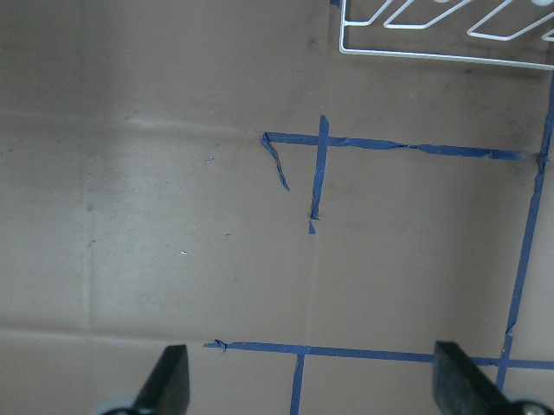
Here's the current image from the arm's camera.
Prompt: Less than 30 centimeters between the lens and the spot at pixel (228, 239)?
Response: Nope.

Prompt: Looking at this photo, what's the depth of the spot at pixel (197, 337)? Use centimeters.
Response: Estimated at 46.6 centimeters.

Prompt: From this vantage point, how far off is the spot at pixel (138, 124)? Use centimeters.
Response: That's 42.3 centimeters.

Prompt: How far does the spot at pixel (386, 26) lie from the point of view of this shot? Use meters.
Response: Close to 0.406 meters.

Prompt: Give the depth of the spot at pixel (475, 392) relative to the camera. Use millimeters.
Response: Approximately 113 millimeters.

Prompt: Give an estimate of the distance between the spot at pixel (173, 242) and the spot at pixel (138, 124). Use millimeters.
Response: Best guess: 132 millimeters.

